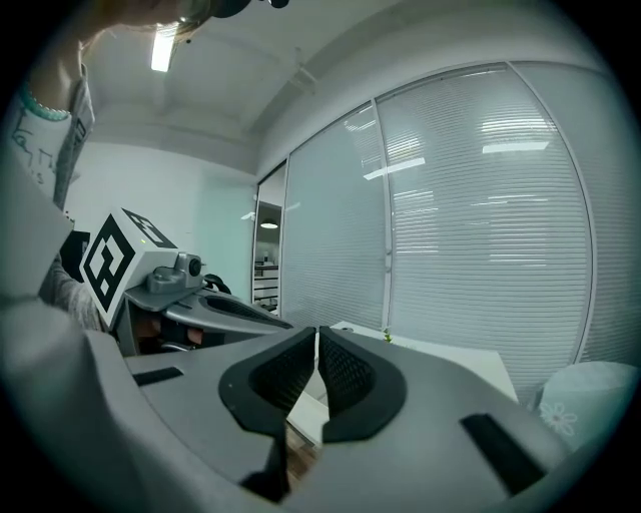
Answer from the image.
1. Judging from the image, how far is the spot at (435, 155) from the spot at (253, 257) in feet? Return JSON.
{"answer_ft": 7.8}
2. Verify: the spot at (313, 199) has smaller depth from the camera than the spot at (246, 177). Return JSON.
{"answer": true}
3. From the camera's viewpoint, is the spot at (338, 157) closer in than the spot at (435, 155)? Return JSON.
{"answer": false}
4. How far is the spot at (185, 238) from me, looking through this camera in feet? Return JSON.
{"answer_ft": 5.2}
